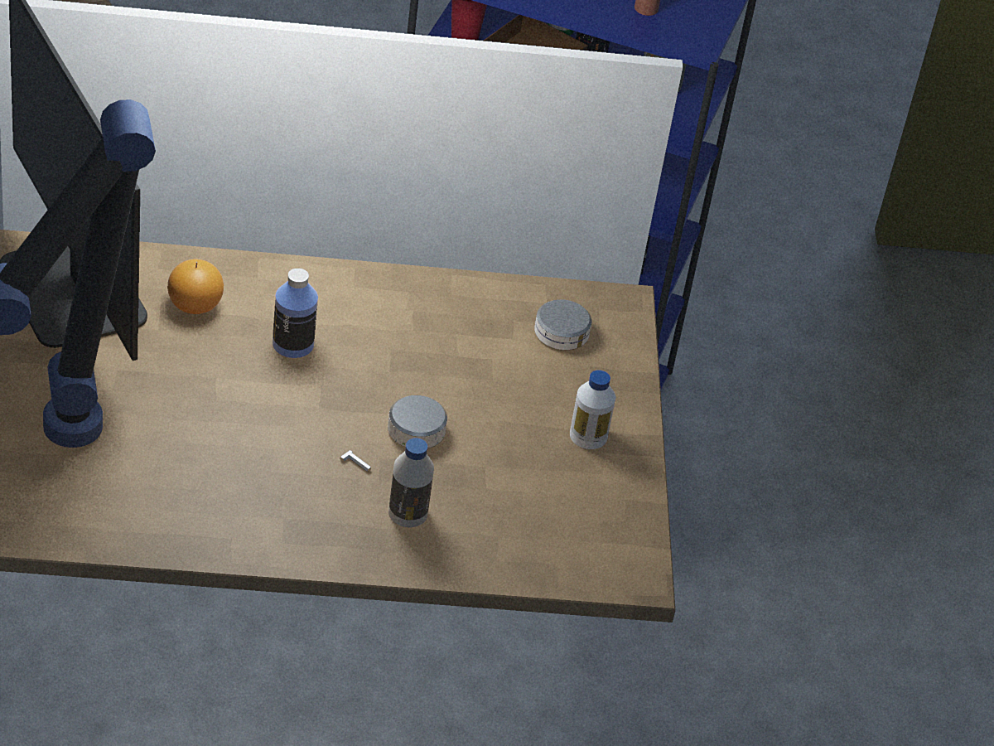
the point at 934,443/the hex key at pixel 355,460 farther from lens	the point at 934,443
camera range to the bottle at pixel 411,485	3.3 metres
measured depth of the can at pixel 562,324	3.7 metres
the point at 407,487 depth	3.4 metres
